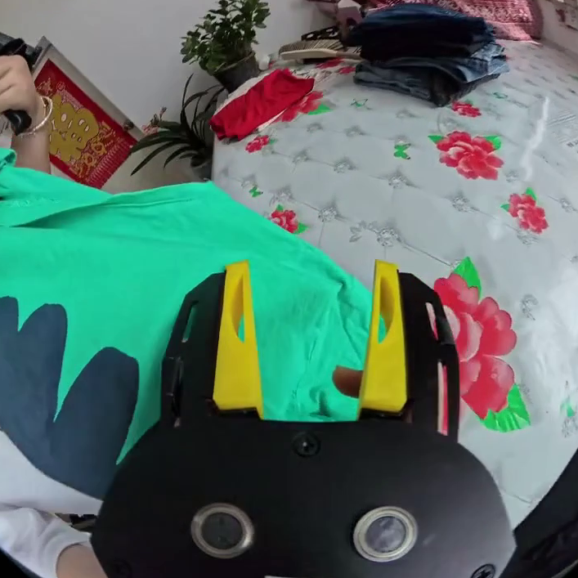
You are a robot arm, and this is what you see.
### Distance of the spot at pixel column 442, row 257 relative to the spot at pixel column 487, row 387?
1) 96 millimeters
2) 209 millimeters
2)

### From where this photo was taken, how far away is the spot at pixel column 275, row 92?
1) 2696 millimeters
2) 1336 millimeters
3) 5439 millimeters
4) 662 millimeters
4)

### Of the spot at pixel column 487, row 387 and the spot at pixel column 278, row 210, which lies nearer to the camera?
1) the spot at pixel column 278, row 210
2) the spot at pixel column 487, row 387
2)

